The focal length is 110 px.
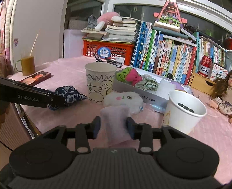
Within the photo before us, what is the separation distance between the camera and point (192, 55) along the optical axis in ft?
1.48

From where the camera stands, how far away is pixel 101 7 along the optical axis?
716 mm

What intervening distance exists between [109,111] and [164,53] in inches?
22.08

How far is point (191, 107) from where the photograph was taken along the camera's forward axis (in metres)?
0.16

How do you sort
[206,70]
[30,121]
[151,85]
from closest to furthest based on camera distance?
1. [30,121]
2. [151,85]
3. [206,70]

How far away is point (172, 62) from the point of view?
54.3 cm

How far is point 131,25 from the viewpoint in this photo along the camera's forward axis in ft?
1.79

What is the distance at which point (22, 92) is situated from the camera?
0.324 ft

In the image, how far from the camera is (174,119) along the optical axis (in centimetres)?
14.2

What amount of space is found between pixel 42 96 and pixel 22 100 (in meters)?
0.03

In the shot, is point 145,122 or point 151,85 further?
point 151,85

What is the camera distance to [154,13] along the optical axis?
53.5 centimetres

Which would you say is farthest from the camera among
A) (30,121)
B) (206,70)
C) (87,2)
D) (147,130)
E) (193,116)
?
(87,2)

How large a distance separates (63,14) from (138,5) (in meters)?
0.59

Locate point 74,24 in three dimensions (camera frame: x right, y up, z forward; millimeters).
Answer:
(-274, 462, 596)

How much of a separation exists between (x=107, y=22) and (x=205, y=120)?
711 mm

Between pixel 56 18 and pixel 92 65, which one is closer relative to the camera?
pixel 92 65

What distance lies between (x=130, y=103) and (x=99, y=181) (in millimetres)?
188

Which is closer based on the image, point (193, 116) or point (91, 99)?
point (193, 116)

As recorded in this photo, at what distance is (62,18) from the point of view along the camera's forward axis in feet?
1.58

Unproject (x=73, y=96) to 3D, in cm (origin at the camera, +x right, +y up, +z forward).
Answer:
(-9.1, -0.7, 22.6)

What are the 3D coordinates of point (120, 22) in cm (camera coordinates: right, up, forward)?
(3.6, 43.2, 56.0)

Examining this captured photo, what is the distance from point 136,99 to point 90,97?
111 mm
